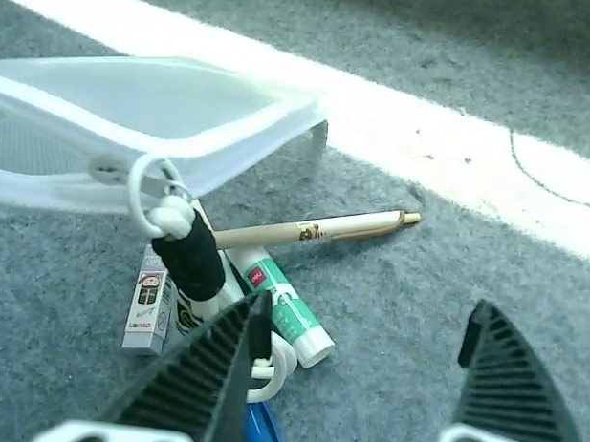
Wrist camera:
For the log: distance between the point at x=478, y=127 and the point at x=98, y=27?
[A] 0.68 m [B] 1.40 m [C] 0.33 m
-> [C] 0.33 m
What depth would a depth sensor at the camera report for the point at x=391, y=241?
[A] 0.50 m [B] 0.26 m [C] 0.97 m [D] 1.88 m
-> [B] 0.26 m
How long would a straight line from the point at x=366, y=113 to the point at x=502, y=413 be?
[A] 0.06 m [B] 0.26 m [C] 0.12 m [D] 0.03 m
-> [B] 0.26 m
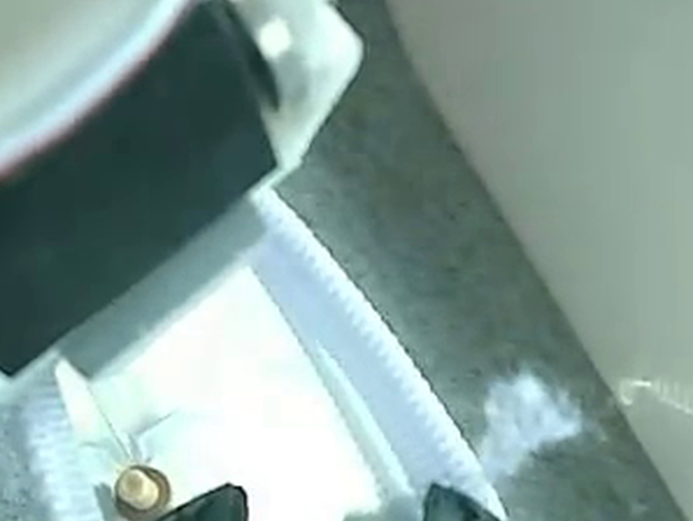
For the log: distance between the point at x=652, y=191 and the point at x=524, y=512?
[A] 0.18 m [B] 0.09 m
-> [A] 0.18 m
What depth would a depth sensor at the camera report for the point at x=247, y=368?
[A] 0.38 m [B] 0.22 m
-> [A] 0.38 m
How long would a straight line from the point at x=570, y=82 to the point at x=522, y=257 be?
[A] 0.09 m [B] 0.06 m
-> [A] 0.09 m
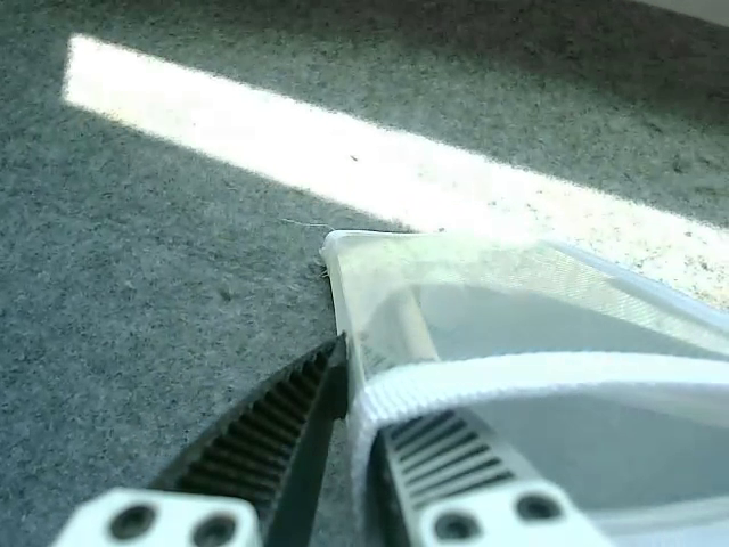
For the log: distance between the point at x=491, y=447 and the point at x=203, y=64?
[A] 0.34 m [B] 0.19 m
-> [A] 0.34 m
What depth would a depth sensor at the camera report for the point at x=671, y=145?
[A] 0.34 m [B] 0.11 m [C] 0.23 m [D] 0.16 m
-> [A] 0.34 m
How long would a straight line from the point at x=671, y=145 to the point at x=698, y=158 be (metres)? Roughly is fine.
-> 0.02 m.
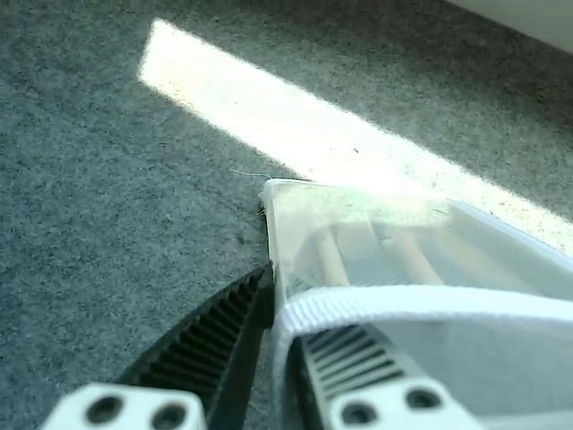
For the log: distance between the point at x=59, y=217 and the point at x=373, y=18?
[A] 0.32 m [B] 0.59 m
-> [A] 0.32 m
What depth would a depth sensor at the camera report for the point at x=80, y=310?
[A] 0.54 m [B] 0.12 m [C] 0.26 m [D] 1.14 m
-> [C] 0.26 m
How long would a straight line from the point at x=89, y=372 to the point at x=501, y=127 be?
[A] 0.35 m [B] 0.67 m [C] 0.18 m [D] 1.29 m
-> [A] 0.35 m
